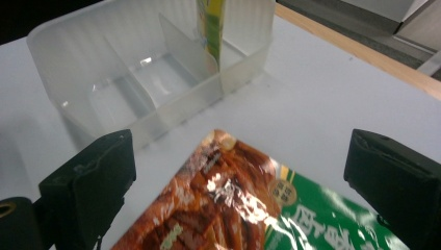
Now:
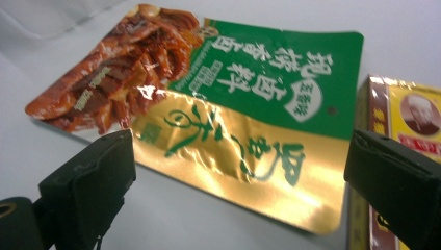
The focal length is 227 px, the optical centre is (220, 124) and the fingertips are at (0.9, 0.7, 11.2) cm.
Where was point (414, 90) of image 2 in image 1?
out of view
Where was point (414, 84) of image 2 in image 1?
out of view
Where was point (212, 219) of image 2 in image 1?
out of view
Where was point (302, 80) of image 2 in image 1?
out of view
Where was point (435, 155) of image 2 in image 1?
out of view
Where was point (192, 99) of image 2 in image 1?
out of view
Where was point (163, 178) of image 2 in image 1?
out of view
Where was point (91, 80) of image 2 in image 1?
[162, 239]
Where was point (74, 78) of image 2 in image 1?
[145, 227]
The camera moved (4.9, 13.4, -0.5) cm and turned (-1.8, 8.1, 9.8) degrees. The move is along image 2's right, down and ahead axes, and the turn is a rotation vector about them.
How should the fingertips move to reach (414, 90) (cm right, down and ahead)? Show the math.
Same point in image 1: out of view, so can't triangulate
Depth by eye ≈ 15.0 cm
Right of the camera ≈ 13.0 cm
Down from the camera ≈ -2.3 cm
From the fingertips = (right, down, depth) − fingertips = (13.0, -2.3, 15.0) − (0.9, 0.7, 11.2) = (12.1, -3.0, 3.8) cm
Would the fingertips close on that exact spot? no
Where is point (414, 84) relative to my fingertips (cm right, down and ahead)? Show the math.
Same point in image 1: out of view, so can't triangulate
Depth by eye ≈ 15.2 cm
Right of the camera ≈ 13.2 cm
Down from the camera ≈ -2.7 cm
From the fingertips = (right, down, depth) − fingertips = (13.2, -2.7, 15.2) − (0.9, 0.7, 11.2) = (12.3, -3.4, 4.0) cm
Would the fingertips close on that exact spot? no
